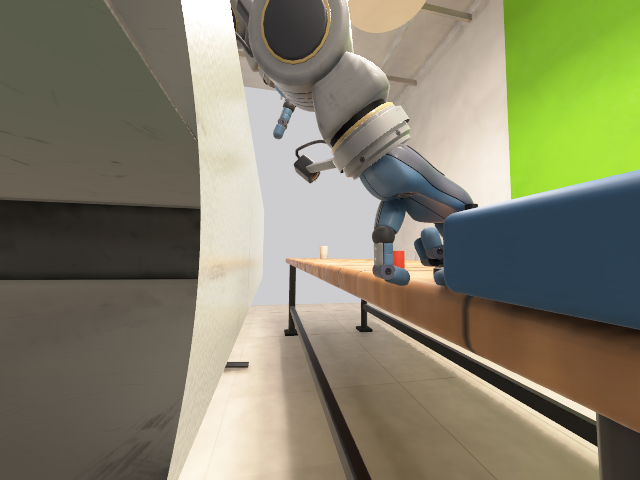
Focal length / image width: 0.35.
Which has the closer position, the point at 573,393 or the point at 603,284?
the point at 603,284

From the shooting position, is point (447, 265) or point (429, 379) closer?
point (447, 265)

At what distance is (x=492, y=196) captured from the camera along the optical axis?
2.292 meters

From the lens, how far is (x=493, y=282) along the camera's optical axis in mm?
128

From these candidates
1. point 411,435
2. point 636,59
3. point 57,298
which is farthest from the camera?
point 636,59

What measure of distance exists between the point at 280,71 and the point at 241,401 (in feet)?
5.055

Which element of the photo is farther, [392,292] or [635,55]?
[635,55]

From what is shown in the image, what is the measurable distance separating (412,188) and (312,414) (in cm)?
135.7

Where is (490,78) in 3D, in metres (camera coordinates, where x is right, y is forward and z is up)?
(1.632, 2.346, 1.546)

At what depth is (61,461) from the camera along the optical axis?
0.060 ft

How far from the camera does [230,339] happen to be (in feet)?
0.109

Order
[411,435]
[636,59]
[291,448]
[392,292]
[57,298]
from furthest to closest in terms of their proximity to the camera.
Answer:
[636,59] → [411,435] → [291,448] → [392,292] → [57,298]

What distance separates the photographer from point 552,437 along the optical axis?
1.065 meters

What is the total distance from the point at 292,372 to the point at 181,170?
179.6 centimetres

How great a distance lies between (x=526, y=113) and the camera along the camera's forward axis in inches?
77.23

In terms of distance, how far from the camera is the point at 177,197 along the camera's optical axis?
0.403 ft

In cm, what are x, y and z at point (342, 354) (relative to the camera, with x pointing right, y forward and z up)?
(17.8, 193.8, -90.6)

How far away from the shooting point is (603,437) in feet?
0.455

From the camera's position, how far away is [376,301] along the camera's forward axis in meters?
0.341

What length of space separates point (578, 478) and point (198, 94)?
59.77 inches

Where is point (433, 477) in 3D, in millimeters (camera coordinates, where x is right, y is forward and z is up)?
(400, 864, -838)

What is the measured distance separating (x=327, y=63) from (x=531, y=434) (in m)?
1.630

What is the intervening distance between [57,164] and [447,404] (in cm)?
168.9
